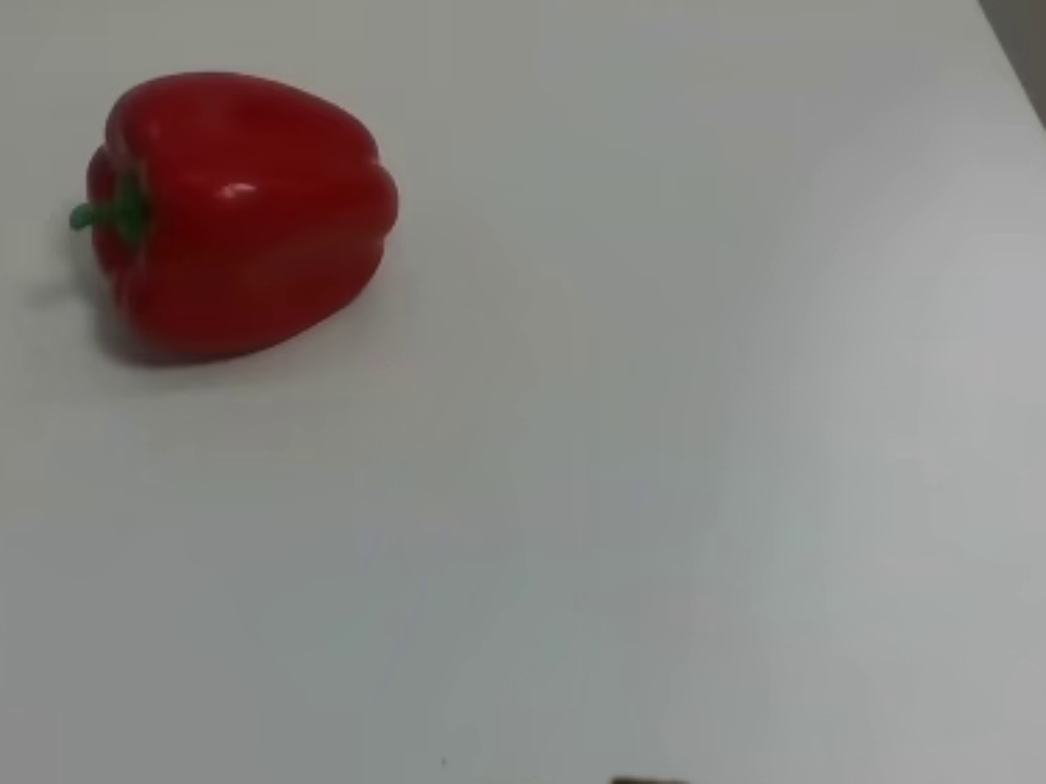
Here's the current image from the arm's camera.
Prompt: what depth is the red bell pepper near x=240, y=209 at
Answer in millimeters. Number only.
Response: 483

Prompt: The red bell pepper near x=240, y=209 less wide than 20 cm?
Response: yep

